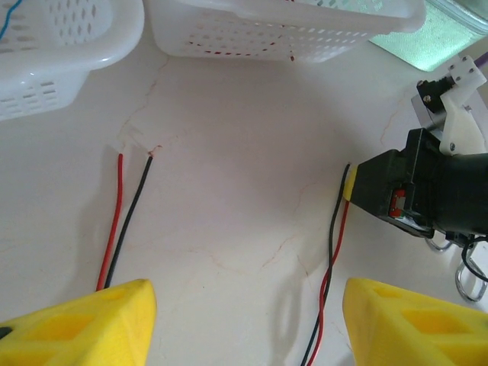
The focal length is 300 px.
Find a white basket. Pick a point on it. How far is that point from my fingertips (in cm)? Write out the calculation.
Where the fingertips would meet: at (249, 294), depth ≈ 9.4 cm
White basket: at (261, 30), depth ≈ 22.9 cm
Forward = object depth - fingertip depth = 22.9 - 9.4 = 13.5 cm
Right of the fingertips ≈ 1.2 cm
Down from the fingertips ≈ -15.2 cm
Straight-line distance = sqrt(forward^2 + right^2 + down^2) = sqrt(13.5^2 + 1.2^2 + (-15.2)^2) = 20.4 cm
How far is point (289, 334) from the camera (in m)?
0.243
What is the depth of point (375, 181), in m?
0.250
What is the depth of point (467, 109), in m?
0.239
